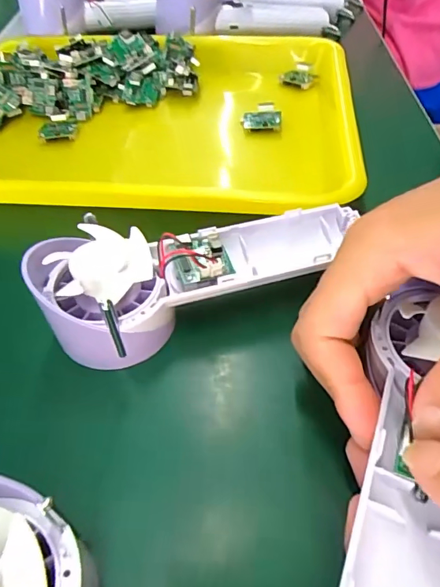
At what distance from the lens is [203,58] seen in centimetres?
43.1

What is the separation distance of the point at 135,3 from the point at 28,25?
4.57 inches

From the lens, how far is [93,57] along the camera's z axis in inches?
15.61

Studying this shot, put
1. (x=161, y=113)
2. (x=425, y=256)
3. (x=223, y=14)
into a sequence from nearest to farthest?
(x=425, y=256), (x=161, y=113), (x=223, y=14)

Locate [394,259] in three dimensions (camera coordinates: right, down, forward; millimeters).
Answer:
(60, -12, 156)

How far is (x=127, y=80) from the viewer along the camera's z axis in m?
0.386

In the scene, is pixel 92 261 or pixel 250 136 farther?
pixel 250 136

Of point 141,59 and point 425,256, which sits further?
point 141,59

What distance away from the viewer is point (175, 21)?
427 millimetres

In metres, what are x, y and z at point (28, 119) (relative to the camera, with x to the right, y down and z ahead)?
(-0.164, -0.148, 0.383)

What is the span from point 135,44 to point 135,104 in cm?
4.9

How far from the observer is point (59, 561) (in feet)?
0.474

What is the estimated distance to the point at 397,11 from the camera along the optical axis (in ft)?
2.680

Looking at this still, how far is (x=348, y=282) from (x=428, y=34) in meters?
0.924

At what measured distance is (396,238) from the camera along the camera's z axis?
0.156 m

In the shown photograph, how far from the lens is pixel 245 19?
0.444m

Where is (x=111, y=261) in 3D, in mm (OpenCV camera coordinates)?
(-51, -15, 213)

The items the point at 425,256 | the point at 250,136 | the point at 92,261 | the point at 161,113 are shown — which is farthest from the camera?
the point at 161,113

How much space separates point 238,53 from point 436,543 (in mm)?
424

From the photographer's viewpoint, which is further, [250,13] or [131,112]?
[250,13]

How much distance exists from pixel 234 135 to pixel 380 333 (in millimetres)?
223

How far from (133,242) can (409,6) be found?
0.871 meters

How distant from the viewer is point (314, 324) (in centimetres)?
16.6
